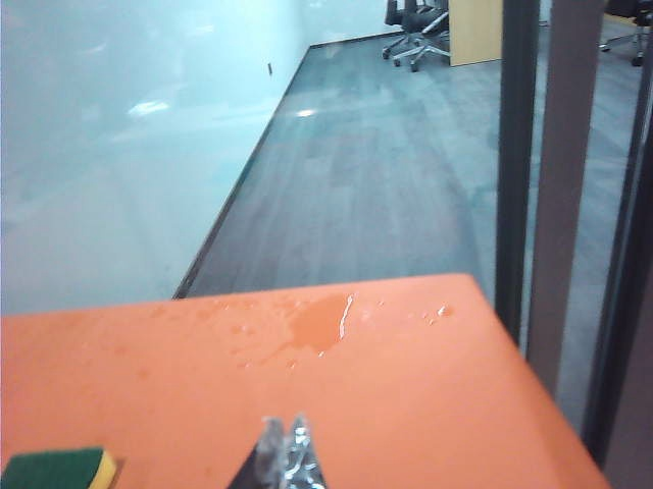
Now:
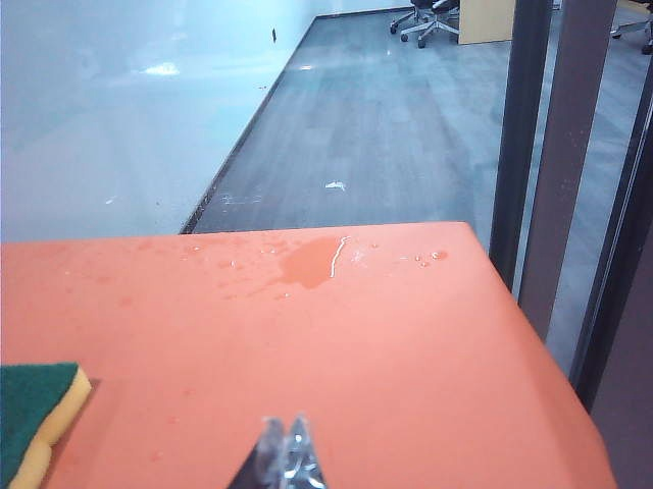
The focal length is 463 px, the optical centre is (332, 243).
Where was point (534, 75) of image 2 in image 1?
[524, 131]
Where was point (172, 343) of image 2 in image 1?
[191, 418]
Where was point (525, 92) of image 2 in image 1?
[517, 146]
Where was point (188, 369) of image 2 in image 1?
[208, 445]
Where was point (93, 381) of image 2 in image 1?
[118, 462]
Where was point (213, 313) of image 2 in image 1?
[229, 383]
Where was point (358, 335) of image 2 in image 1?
[371, 402]
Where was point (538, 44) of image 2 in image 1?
[525, 103]
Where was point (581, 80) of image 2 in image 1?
[569, 144]
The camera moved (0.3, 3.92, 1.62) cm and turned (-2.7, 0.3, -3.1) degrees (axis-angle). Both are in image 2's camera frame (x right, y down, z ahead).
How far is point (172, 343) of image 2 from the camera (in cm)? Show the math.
Match in image 1: (191, 418)
Lens distortion: small
With the camera's turn undone = (191, 418) rotated by (2.7, -0.3, 3.1) degrees = (182, 386)
Parallax in y = 386 − 343 = 43 px
Pixels from centre = 386 − 243 = 143 px
Depth = (focal length × move down − pixels from centre × move ahead) / parallax = (463 × 3.92 − 143 × 1.62) / 43 = (1814.96 − 231.66) / 43 = 1583.3 / 43 = 36.8 cm
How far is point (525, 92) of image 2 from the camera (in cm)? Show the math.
Match in image 1: (517, 146)
Lens distortion: small
With the camera's turn undone = (517, 146) rotated by (2.7, -0.3, 3.1) degrees = (522, 133)
Parallax in y = 133 − 92 = 41 px
Pixels from centre = 133 − 243 = -110 px
Depth = (focal length × move down − pixels from centre × move ahead) / parallax = (463 × 3.92 − (-110) × 1.62) / 41 = (1814.96 − (-178.2)) / 41 = 1993.16 / 41 = 48.6 cm
